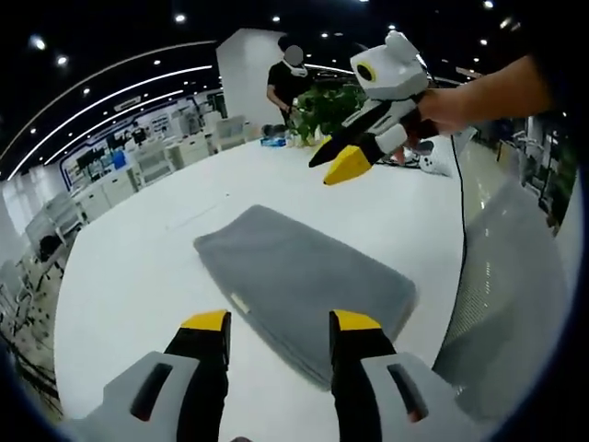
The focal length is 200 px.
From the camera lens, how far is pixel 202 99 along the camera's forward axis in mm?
4451

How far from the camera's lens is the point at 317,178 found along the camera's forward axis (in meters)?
0.581

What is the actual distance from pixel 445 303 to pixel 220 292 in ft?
1.145

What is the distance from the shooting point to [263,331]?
0.735ft

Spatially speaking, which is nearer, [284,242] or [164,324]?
[164,324]

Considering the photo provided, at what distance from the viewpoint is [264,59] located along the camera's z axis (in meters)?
2.442

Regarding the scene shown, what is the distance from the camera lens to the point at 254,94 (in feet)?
9.608

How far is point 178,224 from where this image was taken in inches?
18.16

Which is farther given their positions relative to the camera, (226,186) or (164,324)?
(226,186)

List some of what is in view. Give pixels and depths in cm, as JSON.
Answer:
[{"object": "grey towel", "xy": [299, 276], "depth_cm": 29.3}]

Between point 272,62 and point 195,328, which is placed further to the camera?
point 272,62

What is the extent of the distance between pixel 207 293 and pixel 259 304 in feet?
0.297

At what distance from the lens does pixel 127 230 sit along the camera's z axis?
1.575 ft

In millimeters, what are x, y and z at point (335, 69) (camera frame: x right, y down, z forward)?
(1331, -4472, 4194)

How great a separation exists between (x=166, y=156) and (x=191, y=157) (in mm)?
378

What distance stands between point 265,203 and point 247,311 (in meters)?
0.294

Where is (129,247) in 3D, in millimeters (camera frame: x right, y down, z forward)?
(-444, 62, 406)

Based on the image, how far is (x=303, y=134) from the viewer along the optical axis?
786mm
